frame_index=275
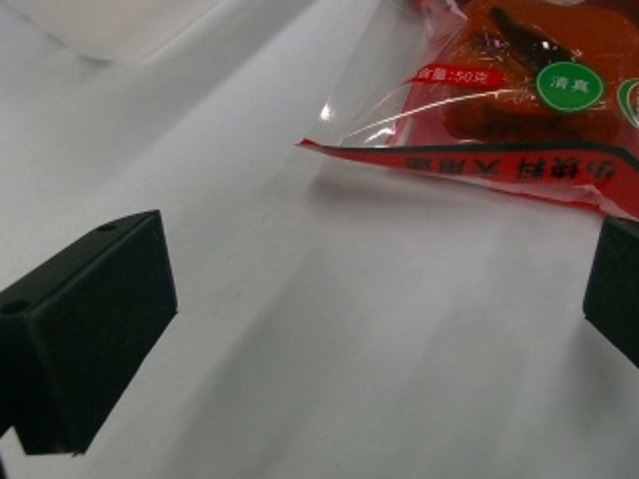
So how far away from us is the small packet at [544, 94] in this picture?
Around 11 centimeters.
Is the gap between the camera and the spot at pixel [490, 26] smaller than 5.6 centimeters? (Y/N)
N.
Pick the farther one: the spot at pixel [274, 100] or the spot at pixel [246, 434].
The spot at pixel [274, 100].
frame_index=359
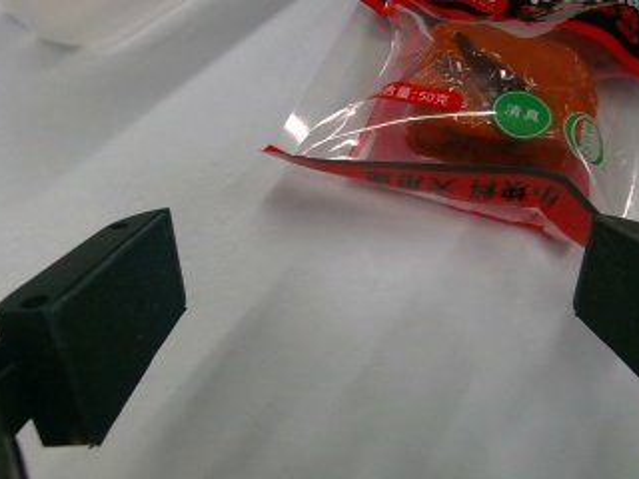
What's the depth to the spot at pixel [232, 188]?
Around 15 centimeters.
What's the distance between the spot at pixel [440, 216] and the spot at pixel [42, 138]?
Around 14 centimeters.
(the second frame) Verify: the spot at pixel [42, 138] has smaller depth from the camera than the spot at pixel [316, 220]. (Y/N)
N.
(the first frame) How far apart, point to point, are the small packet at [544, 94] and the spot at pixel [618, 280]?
Around 6 centimeters.
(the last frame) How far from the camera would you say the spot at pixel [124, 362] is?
Around 8 centimeters.
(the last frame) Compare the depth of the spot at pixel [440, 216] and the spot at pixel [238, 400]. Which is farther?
The spot at pixel [440, 216].
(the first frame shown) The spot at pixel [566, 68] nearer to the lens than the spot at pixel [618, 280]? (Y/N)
N.
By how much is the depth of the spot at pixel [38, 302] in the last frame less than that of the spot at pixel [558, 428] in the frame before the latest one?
3 centimeters.
